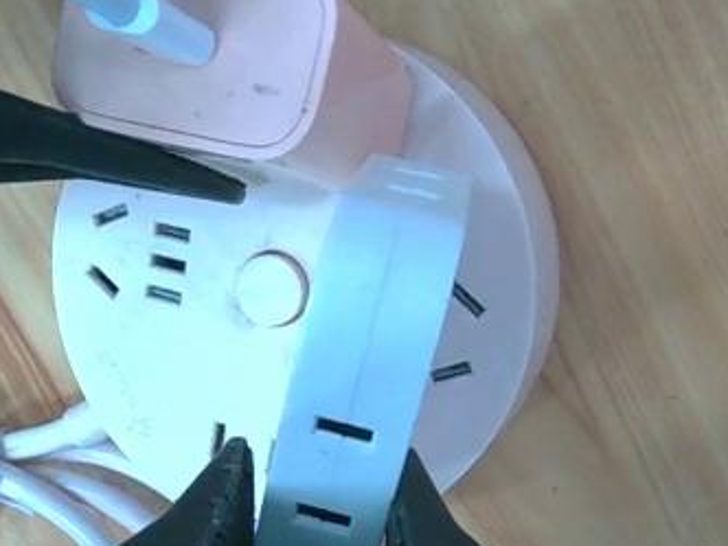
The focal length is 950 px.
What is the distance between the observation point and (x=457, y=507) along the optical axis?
21.4 centimetres

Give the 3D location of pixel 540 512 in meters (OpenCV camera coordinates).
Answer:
(0.040, 0.054, 0.208)

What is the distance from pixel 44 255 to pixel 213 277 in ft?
0.228

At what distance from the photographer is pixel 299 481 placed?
0.384 ft

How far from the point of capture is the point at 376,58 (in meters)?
0.143

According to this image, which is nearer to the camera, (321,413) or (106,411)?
(321,413)

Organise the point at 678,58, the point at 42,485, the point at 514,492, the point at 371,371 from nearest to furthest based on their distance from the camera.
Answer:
1. the point at 371,371
2. the point at 678,58
3. the point at 514,492
4. the point at 42,485

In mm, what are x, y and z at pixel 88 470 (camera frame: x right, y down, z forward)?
(-70, 50, 235)

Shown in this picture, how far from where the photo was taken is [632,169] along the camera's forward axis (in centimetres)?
18.8

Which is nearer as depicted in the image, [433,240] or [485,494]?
[433,240]

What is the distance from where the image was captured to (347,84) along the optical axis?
0.133 meters

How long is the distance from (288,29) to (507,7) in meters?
0.076

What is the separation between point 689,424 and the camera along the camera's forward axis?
0.638 feet

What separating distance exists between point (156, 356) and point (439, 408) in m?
0.058

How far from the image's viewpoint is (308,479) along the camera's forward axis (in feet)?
0.383

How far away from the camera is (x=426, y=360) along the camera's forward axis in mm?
112

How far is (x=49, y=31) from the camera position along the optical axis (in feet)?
0.717

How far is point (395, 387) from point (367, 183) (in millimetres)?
28

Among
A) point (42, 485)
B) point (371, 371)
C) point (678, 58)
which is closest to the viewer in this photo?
point (371, 371)

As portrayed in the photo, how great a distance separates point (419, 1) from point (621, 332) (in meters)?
0.079

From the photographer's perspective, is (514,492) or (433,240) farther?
(514,492)

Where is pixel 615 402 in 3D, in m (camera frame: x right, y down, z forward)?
(0.053, 0.027, 0.198)

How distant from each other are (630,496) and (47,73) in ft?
0.534
